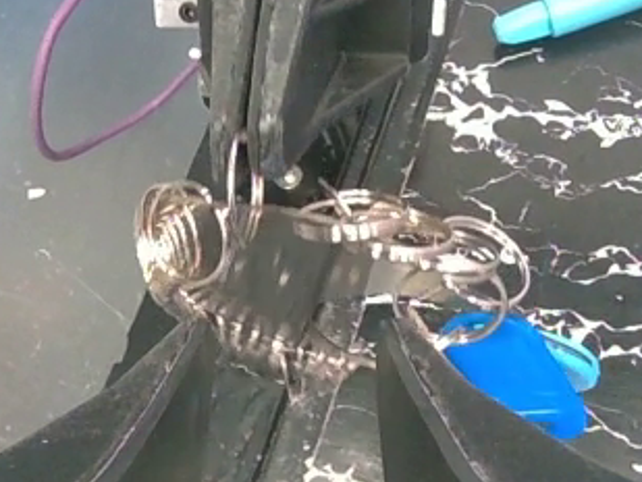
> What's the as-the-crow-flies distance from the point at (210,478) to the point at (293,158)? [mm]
approx. 388 mm
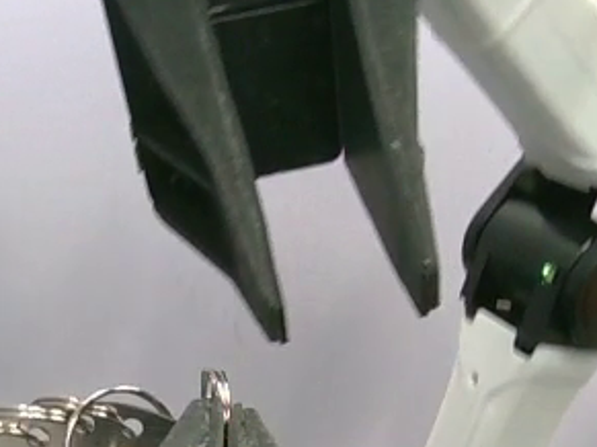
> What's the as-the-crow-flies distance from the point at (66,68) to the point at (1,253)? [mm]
approx. 191 mm
